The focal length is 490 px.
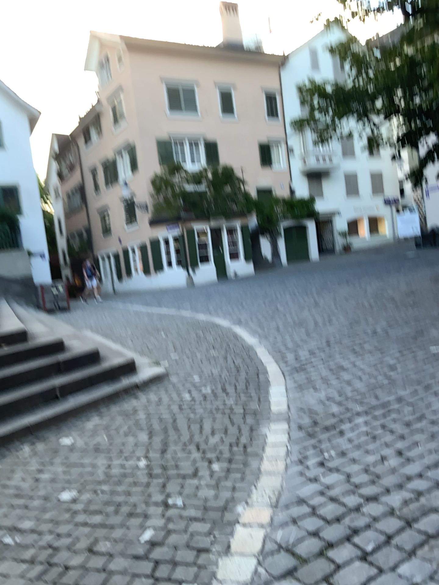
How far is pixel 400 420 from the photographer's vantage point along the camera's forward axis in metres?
3.30

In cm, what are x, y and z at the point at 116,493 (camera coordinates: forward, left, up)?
(271, 56, -115)

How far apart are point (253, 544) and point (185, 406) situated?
2000 mm

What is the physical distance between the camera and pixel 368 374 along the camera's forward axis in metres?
4.47

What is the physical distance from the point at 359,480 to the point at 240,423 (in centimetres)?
120

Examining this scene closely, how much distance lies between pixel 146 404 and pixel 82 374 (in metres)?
0.95

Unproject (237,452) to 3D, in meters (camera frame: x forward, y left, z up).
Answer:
(3.11, -0.12, -1.06)

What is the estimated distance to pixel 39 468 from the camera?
10.3 ft

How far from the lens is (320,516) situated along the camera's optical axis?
2293mm

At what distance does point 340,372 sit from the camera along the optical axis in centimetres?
464

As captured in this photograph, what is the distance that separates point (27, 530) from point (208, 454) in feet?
3.67

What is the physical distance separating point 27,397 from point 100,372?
2.86ft

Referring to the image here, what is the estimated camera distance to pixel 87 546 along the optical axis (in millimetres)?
2242

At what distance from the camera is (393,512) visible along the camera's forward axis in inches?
88.1

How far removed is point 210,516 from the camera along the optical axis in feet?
7.82

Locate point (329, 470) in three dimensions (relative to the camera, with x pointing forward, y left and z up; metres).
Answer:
(2.72, -0.62, -1.03)

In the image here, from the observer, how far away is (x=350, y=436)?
3141 mm
